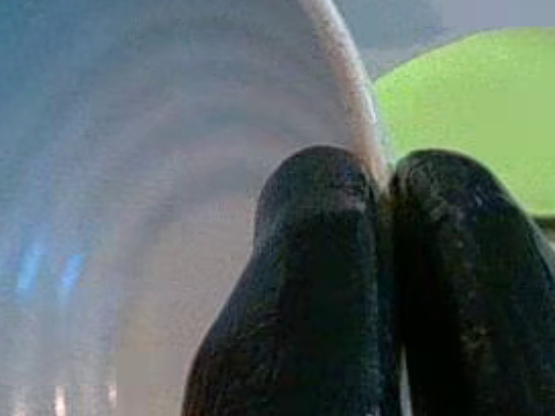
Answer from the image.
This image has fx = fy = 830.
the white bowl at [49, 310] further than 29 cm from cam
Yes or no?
no
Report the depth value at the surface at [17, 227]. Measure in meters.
0.190 m
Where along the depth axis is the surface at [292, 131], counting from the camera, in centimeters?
14.9 cm
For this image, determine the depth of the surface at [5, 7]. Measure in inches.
6.6 in
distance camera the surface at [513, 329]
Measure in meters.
0.065 m
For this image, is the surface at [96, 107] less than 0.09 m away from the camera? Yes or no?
no
